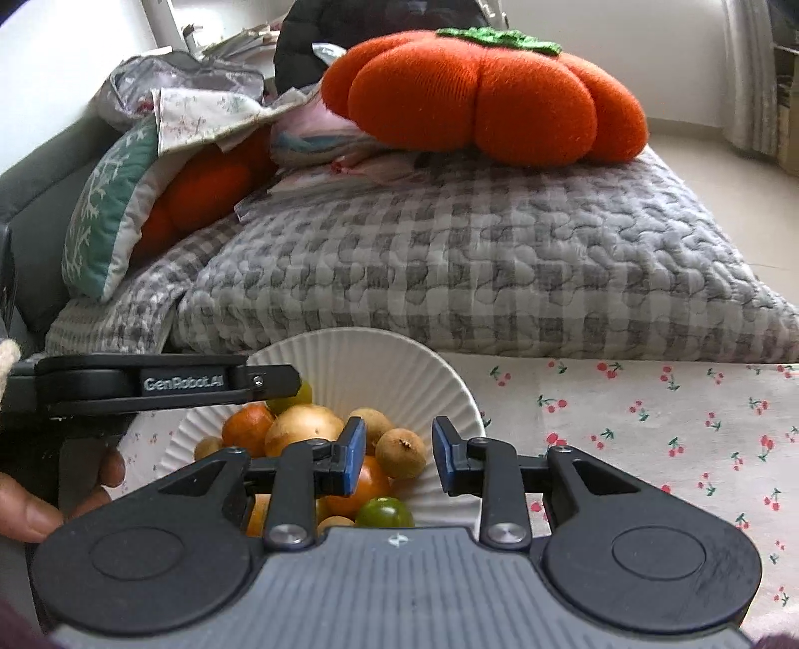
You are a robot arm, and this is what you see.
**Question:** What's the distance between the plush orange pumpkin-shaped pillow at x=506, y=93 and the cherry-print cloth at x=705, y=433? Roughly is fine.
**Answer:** roughly 280 mm

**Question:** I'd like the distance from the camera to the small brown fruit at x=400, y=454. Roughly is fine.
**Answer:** That's 167 mm.

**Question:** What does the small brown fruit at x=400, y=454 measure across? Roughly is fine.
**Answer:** 24 mm wide.

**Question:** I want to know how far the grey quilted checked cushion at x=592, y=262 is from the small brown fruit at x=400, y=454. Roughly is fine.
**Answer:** ~167 mm

